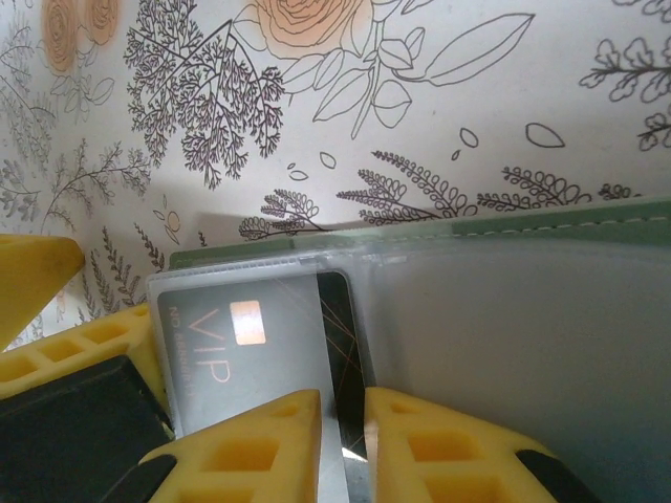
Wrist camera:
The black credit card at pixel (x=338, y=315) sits 9.2cm from the camera.
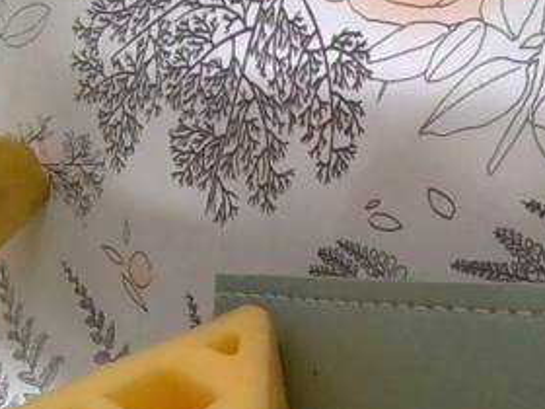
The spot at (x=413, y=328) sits 9.4cm from the camera.
